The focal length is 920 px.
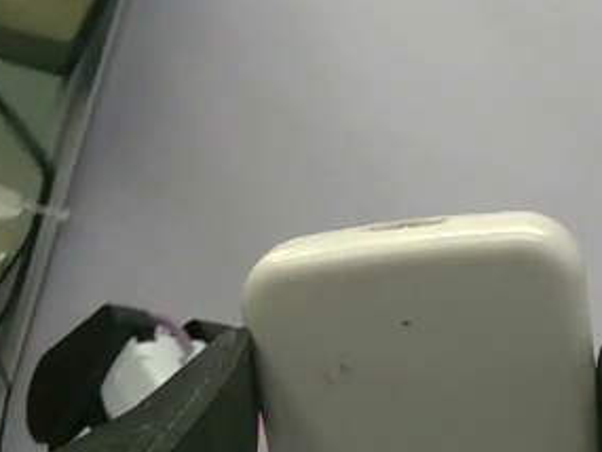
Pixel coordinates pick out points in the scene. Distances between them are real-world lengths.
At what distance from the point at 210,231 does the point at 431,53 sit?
237 millimetres

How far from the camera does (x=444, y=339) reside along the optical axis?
0.441ft

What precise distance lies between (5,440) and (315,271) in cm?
73.6

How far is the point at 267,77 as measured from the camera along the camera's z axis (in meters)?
0.776

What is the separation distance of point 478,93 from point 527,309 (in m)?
0.645

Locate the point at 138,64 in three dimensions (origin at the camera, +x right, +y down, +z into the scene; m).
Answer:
(-0.132, -0.135, 0.794)

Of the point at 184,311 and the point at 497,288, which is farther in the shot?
the point at 184,311

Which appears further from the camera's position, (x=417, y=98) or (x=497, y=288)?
(x=417, y=98)

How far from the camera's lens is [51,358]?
0.623 m

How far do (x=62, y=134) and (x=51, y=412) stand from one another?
0.894 ft

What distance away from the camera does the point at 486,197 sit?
29.68 inches

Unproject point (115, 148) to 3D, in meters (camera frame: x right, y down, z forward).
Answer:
(-0.151, -0.064, 0.796)

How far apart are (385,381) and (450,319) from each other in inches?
0.55

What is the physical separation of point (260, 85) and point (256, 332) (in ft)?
2.124

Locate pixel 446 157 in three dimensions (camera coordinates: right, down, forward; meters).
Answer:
(0.124, -0.057, 0.757)

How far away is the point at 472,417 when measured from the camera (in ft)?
0.443

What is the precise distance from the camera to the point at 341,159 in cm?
76.8

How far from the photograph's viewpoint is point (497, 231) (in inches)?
5.21

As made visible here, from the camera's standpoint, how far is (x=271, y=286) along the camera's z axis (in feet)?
0.463

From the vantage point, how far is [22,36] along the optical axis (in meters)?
0.659
